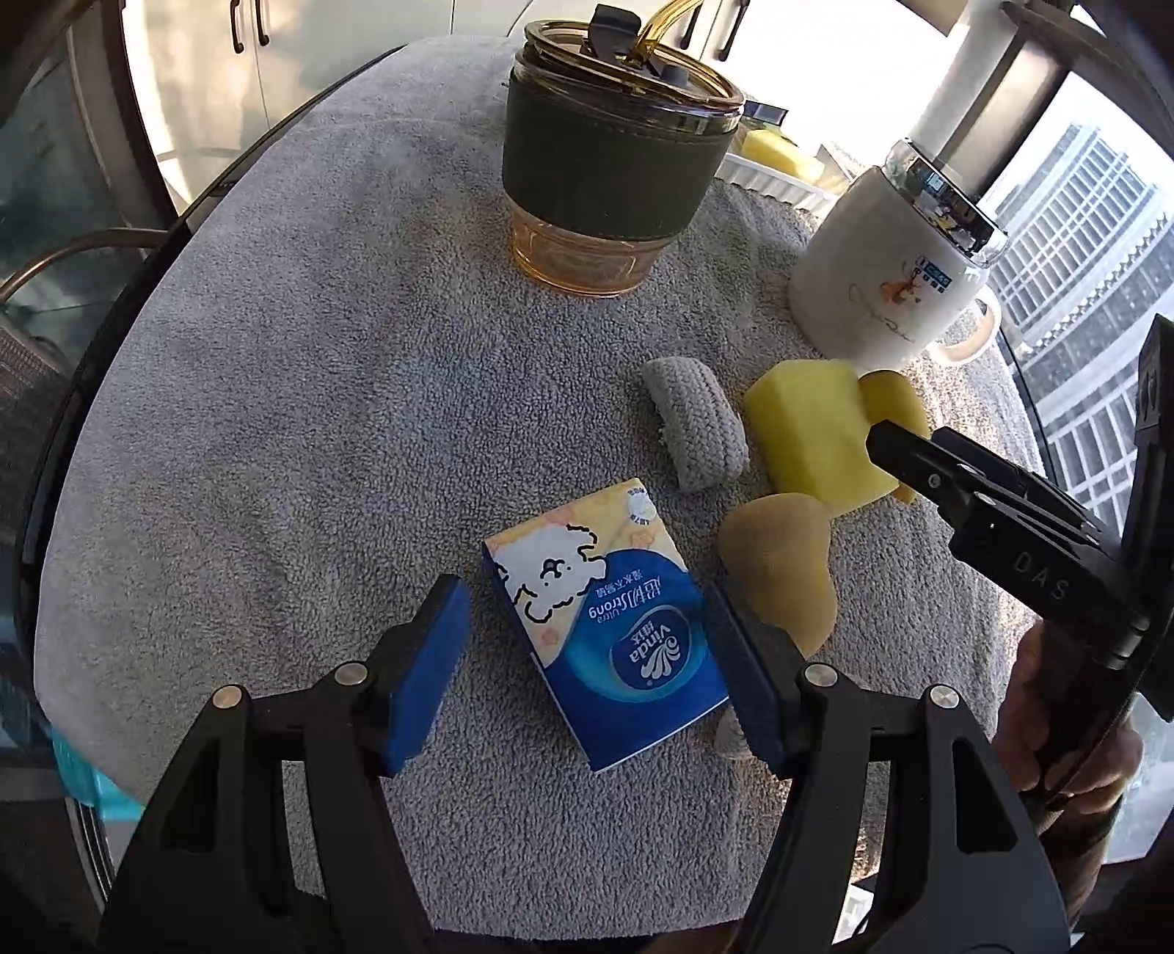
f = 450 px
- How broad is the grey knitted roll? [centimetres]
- 2.7 centimeters.
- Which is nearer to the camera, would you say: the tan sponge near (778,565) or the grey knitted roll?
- The tan sponge.
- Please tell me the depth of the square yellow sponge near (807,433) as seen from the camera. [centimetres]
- 15.7 centimeters.
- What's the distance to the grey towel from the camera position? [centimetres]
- 15.0 centimeters.
